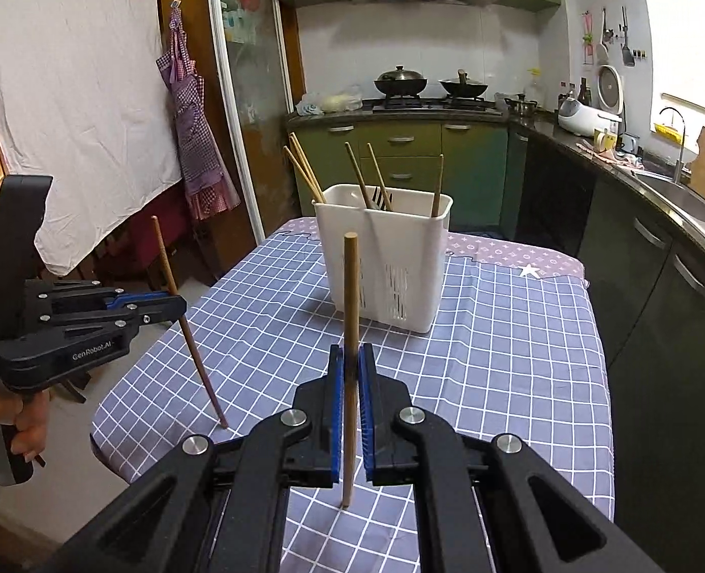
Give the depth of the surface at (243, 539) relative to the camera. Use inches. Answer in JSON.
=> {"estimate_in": 1.6}
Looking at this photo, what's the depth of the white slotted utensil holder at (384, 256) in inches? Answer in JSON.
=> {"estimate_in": 12.9}
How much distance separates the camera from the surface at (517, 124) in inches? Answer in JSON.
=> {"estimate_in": 51.8}
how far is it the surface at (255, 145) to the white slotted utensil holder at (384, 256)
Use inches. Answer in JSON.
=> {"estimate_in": 51.1}
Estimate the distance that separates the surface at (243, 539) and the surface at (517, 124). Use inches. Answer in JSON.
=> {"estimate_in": 70.6}
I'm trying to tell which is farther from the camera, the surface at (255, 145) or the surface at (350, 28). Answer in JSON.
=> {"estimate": "surface at (350, 28)"}
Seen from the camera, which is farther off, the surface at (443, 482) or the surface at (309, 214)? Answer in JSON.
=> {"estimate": "surface at (309, 214)"}
